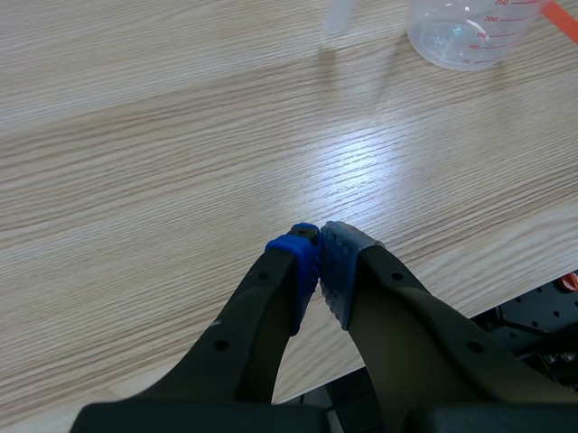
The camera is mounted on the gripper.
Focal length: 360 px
Looking at this photo, what's the depth of pixel 312,371, in metres?
0.165
At what distance from the camera does pixel 68,411 appear, in metres?
0.155
Say how far pixel 515,202 is from pixel 312,371. Answer in metres.
0.153
What is the distance between the camera and pixel 88,271, in metres?
0.183
Which one is deeper in the image, pixel 44,392 or pixel 515,202?
pixel 515,202
What is the distance between the camera and pixel 287,385, in metres?
0.162
